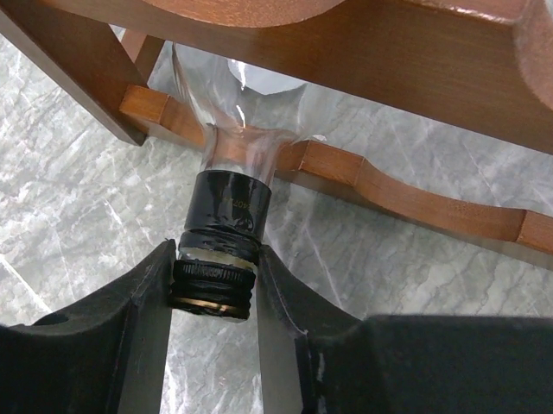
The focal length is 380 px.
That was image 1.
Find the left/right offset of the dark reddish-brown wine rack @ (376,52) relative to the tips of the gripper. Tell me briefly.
Roughly 3.6 centimeters right for the dark reddish-brown wine rack @ (376,52).
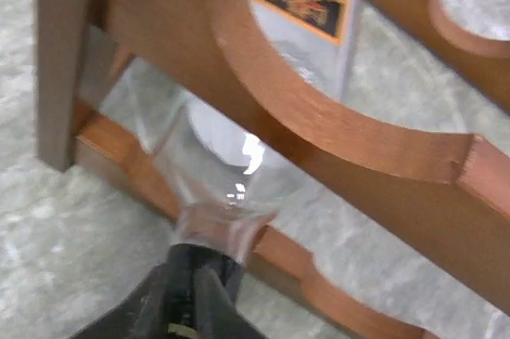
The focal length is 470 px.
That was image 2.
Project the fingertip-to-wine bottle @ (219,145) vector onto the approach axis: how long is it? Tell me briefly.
Around 4.9 centimeters to go.
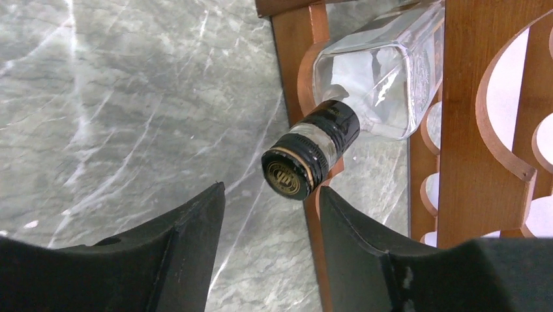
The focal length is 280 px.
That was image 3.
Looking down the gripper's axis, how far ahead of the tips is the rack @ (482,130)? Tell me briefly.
Looks like 1.2 centimeters.
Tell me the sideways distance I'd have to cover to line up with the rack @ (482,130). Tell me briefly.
10.0 centimeters right, approximately.
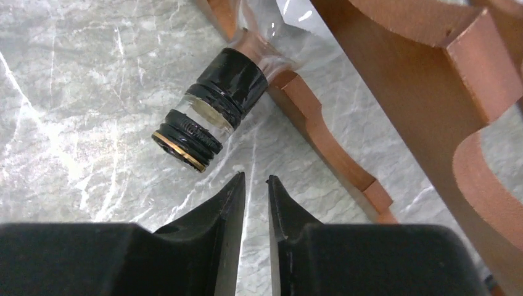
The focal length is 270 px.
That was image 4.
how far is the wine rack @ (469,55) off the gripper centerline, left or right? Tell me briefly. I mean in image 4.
Roughly 5.5 centimeters right.
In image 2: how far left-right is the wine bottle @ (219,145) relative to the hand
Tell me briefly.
1.3 centimeters right, roughly.
